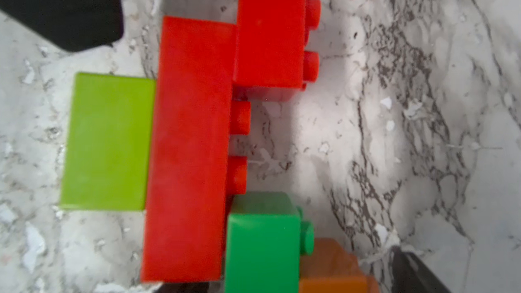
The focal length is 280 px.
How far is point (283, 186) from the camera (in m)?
0.106
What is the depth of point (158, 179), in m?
0.070
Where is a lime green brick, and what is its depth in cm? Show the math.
Location: (104, 182)
Edge pixels: (67, 140), (149, 147)
Apparent size = √((149 − 67)² + (147 − 140)²) = 82 px
True size ≈ 1.9 cm
Distance from the camera = focal length × true size / apparent size = 280 × 1.9 / 82 = 6.5 cm
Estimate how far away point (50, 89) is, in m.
0.096
